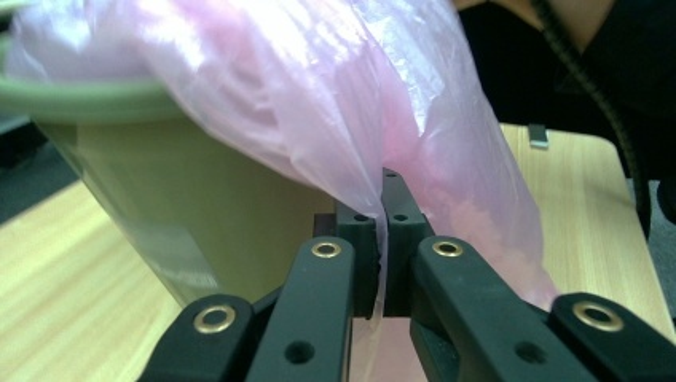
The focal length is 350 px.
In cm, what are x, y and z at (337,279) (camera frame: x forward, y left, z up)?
(6.6, 0.0, -1.7)

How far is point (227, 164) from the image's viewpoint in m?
0.136

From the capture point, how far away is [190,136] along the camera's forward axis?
11.5cm

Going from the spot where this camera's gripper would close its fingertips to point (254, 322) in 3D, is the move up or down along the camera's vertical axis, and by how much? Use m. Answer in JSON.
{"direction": "down", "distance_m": 0.021}

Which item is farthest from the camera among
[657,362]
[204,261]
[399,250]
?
[204,261]

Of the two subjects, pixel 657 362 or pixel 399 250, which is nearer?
pixel 657 362

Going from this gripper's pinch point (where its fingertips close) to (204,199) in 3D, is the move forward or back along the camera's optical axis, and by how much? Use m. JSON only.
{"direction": "forward", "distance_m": 0.037}

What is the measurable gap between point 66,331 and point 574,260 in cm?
41.5

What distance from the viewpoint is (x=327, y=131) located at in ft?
0.333

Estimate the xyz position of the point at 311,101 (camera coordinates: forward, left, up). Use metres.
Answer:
(0.101, 0.008, 0.026)

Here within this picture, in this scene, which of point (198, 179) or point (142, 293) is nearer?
point (198, 179)

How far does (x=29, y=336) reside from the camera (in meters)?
0.263

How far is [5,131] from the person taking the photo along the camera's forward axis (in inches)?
65.63

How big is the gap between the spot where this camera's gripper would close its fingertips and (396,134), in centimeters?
2.4

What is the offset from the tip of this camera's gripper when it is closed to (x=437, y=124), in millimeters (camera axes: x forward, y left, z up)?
(7, -24, 25)

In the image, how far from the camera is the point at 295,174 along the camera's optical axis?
10.3cm

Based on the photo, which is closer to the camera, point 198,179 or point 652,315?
point 198,179

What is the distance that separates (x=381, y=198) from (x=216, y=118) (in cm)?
5.5

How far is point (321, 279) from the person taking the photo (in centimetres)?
6.5

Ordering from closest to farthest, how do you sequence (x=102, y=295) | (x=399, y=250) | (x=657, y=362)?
(x=657, y=362), (x=399, y=250), (x=102, y=295)

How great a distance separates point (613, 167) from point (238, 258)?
1.413 ft

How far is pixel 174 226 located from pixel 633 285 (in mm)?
332

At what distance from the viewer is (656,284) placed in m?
0.270

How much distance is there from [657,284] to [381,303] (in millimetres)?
306

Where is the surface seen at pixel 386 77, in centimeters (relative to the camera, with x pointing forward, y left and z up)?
(11.9, -1.7, 3.9)

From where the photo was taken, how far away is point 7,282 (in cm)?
30.7

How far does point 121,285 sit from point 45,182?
5.845 ft
